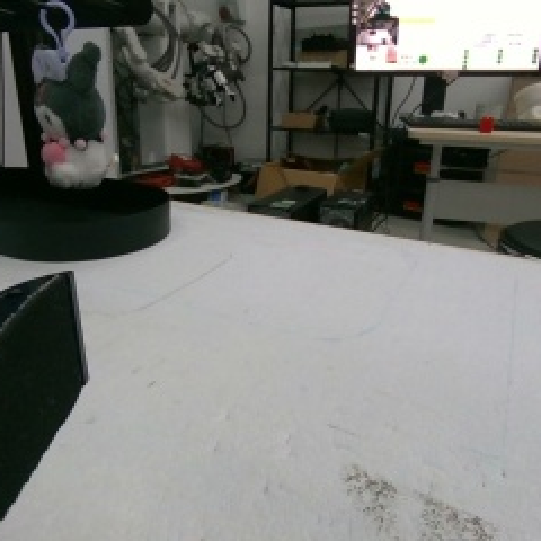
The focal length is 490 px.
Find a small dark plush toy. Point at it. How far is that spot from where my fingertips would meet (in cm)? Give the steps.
Where the fingertips would meet: at (302, 298), depth: about 11.2 cm
Small dark plush toy: at (68, 104), depth: about 42.1 cm
Ahead = object depth - fingertip depth = 42.1 - 11.2 = 30.9 cm
Right of the fingertips: about -17.7 cm
Down from the fingertips: about -14.9 cm
Total distance = sqrt(ahead^2 + right^2 + down^2) = sqrt(30.9^2 + (-17.7)^2 + (-14.9)^2) = 38.6 cm
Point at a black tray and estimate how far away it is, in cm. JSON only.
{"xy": [30, 231], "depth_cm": 36.1}
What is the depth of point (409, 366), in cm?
24.3
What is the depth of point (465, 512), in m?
0.162
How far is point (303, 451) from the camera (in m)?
0.187
